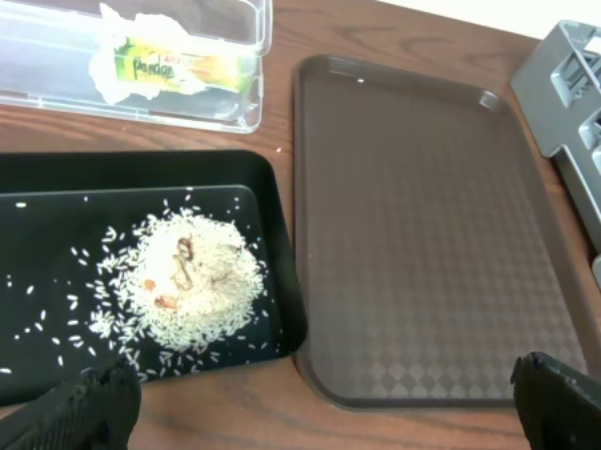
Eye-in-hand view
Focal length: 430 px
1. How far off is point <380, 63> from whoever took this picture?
Around 57.8 cm
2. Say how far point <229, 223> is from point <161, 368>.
Around 13.6 cm
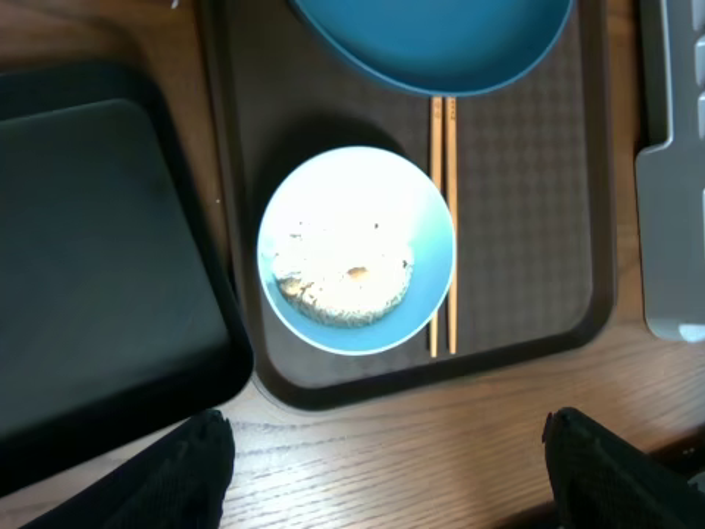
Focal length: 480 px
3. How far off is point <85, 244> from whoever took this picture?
Around 27.7 cm
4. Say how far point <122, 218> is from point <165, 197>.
Around 2.6 cm
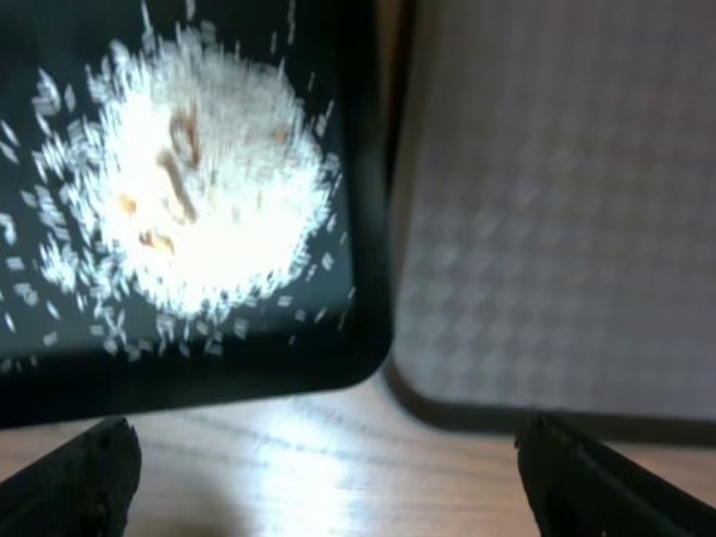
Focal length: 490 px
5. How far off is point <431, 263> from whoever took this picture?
Around 24.3 cm
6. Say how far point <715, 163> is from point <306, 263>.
Around 21.8 cm
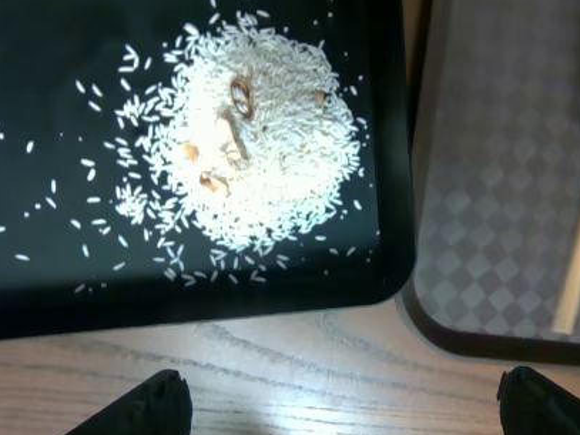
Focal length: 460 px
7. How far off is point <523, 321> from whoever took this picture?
Around 26.2 cm
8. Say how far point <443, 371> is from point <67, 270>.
Around 22.0 cm
